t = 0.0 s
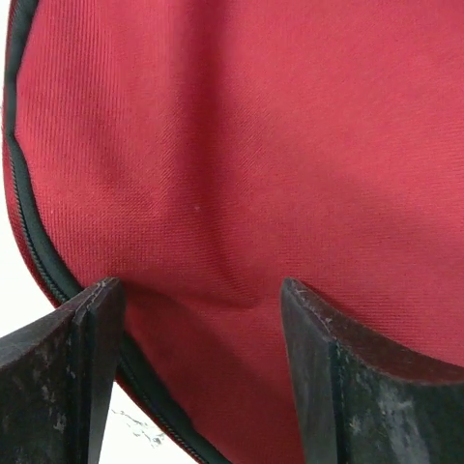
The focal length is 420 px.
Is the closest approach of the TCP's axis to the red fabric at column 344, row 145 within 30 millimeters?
No

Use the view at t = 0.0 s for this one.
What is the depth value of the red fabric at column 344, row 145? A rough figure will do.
I'd estimate 138 millimeters.

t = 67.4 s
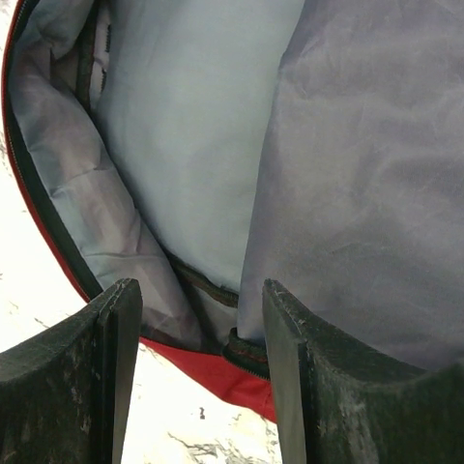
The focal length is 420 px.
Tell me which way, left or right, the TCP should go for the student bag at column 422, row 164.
My answer: right.

